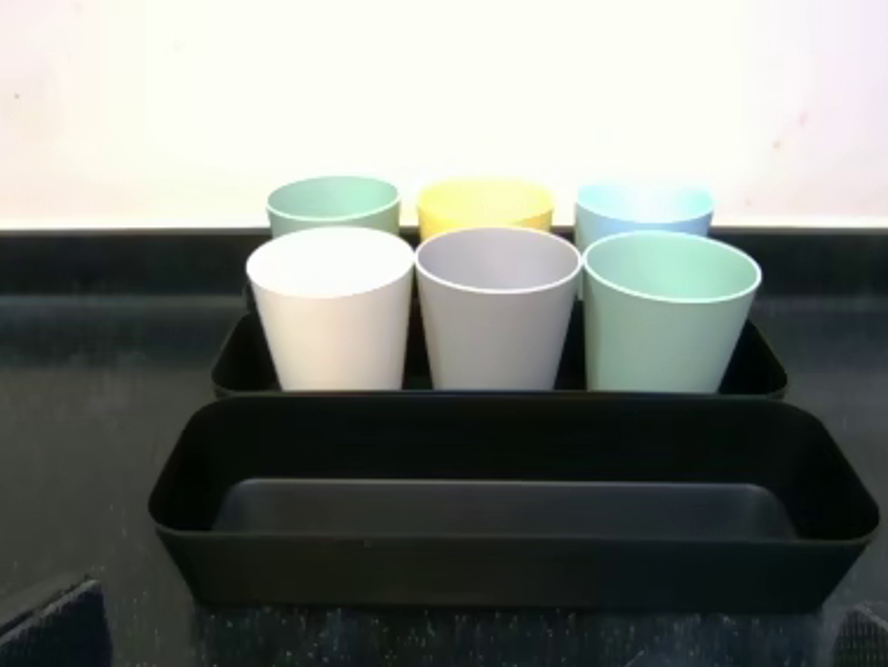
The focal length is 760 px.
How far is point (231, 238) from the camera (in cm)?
47.1
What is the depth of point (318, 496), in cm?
34.2
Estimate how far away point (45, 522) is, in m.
0.331
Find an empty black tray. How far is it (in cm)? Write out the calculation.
Location: (518, 543)
Edge pixels: (151, 494), (877, 505)
Span in pixels = sqrt((877 - 151)**2 + (505 - 494)**2) = 726 px
Actual span ~ 26.5 cm
Distance = focal length * actual span / span in pixels = 760 * 26.5 / 726 = 27.7 cm
